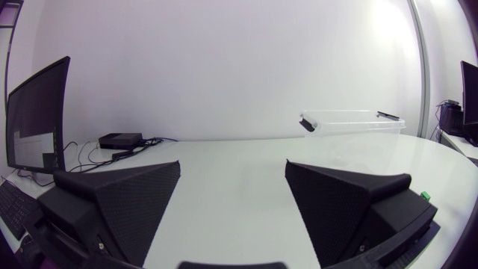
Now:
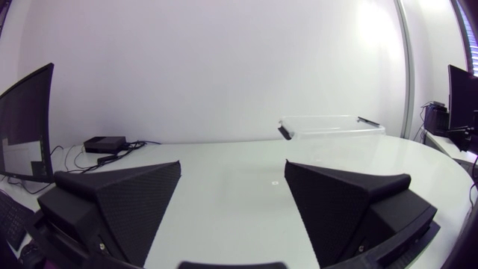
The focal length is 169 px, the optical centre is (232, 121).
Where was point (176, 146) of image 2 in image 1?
[193, 143]
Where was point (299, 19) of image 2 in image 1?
[315, 16]
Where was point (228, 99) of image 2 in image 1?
[247, 96]
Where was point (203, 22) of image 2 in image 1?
[220, 19]
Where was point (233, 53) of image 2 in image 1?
[251, 49]
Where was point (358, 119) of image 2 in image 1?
[378, 113]
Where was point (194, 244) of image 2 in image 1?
[210, 240]
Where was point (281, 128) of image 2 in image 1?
[302, 122]
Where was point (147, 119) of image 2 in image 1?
[164, 115]
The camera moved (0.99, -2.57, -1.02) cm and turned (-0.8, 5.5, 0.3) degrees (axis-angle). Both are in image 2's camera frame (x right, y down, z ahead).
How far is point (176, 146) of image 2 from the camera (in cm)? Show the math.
Match in image 1: (193, 143)
Lens distortion: small
Without the rotation = (193, 143) rotated by (0.8, -5.5, -0.3) degrees = (176, 141)
Disparity in y = 141 - 146 = -5 px, too small to triangulate
Depth by eye ≈ 77.1 cm
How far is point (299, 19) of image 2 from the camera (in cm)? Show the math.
Match in image 1: (315, 16)
Lens distortion: too large to triangulate
Depth by eye ≈ 68.9 cm
